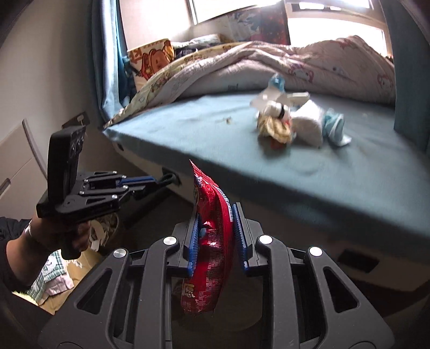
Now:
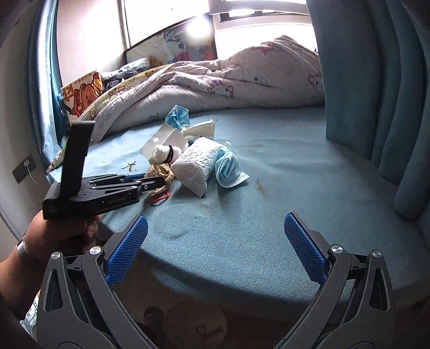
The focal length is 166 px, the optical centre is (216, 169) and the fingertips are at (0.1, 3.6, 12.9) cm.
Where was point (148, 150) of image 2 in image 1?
[260, 106]
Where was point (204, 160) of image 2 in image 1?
[318, 120]
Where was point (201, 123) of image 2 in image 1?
[298, 95]
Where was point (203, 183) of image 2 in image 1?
[320, 137]
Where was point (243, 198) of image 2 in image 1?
[351, 155]
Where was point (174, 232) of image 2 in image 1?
[306, 169]
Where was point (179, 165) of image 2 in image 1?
[299, 120]
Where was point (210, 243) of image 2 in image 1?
[339, 181]
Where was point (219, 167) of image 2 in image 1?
[333, 126]
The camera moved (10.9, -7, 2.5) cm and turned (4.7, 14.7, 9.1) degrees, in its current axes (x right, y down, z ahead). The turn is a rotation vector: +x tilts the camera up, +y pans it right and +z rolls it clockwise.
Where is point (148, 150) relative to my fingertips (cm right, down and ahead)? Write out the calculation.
Same point in image 1: (260, 106)
Lens distortion: too large to triangulate
Depth by eye ≈ 28.7 cm
Right of the camera ≈ -12.4 cm
Down from the camera ≈ -3.5 cm
Offset = (right, down, depth) - fingertips = (-12.4, -3.5, 28.7) - (0.1, 3.6, 12.9) = (-12.5, -7.1, 15.8) cm
Between the fingers? no
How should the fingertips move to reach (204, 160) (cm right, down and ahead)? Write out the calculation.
Same point in image 1: (318, 120)
Lens distortion: too large to triangulate
Depth by eye ≈ 23.6 cm
Right of the camera = (x - centre x) × depth / focal length = (204 - 216) × 23.6 / 166 = -1.7 cm
Down from the camera = (y - centre y) × depth / focal length = (160 - 169) × 23.6 / 166 = -1.3 cm
Offset = (right, down, depth) - fingertips = (-1.7, -1.3, 23.6) - (0.1, 3.6, 12.9) = (-1.8, -4.9, 10.7) cm
Between the fingers? no
